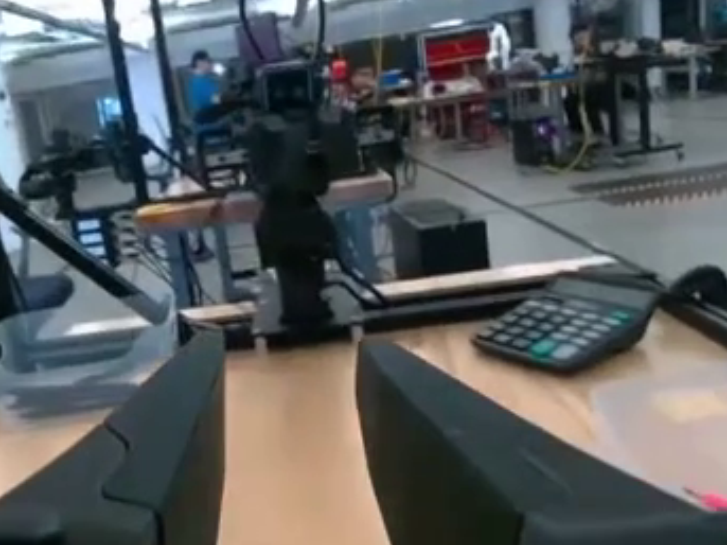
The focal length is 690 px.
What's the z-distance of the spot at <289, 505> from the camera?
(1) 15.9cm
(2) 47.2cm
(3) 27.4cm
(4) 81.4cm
2

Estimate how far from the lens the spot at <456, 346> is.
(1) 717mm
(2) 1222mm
1

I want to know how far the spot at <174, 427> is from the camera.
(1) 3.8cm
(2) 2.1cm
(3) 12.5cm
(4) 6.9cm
4

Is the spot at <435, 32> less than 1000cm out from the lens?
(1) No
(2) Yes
2

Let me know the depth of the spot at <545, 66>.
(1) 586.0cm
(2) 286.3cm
1

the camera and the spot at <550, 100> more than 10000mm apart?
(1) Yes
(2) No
2

